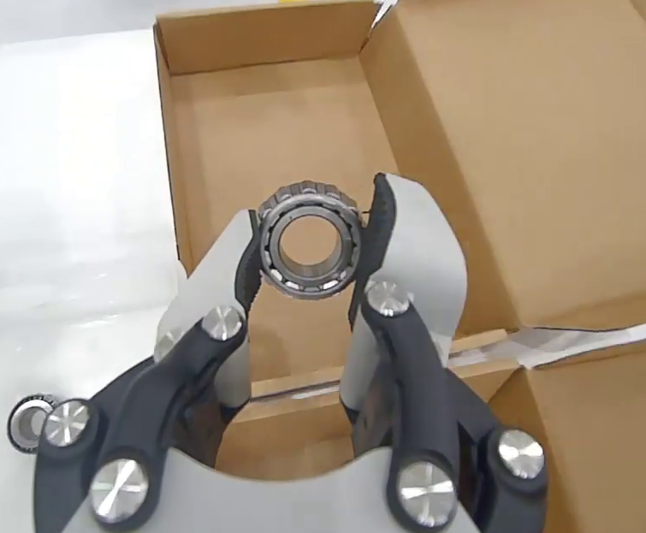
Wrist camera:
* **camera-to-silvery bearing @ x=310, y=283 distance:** 12.8 cm
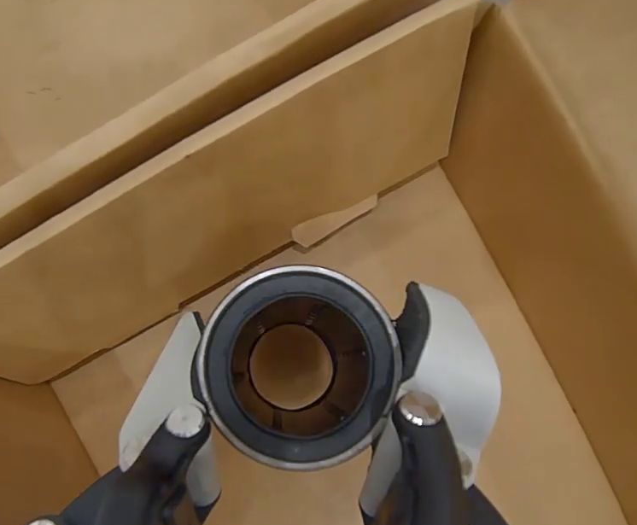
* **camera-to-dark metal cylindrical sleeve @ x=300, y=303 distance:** 10.9 cm
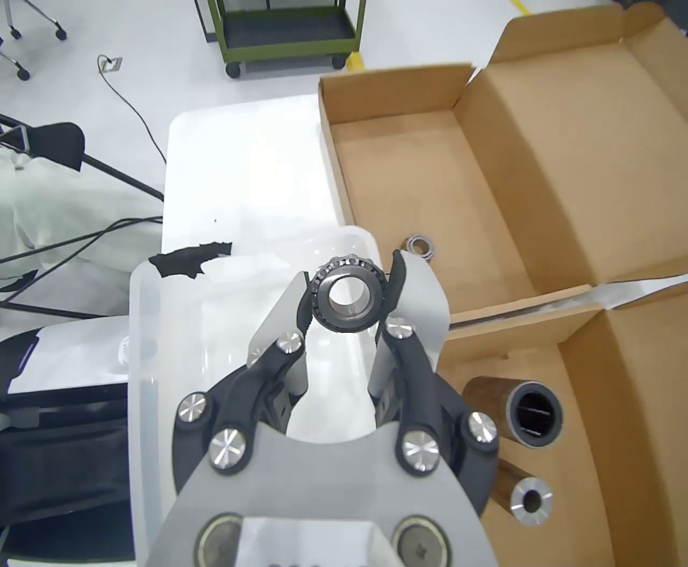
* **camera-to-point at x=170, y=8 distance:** 135.7 cm
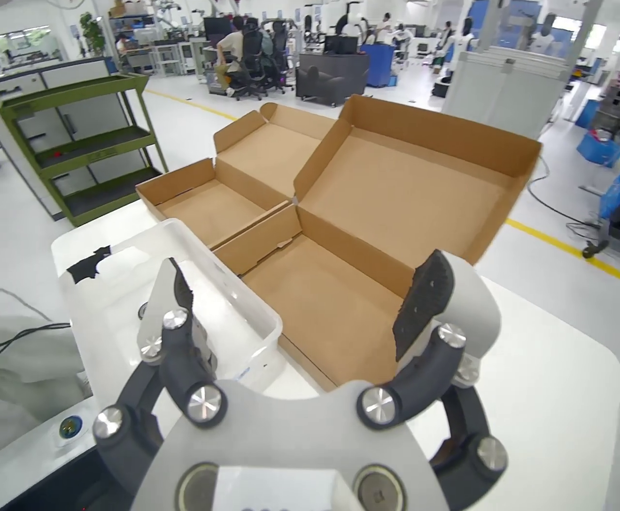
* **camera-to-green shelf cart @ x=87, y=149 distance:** 120.6 cm
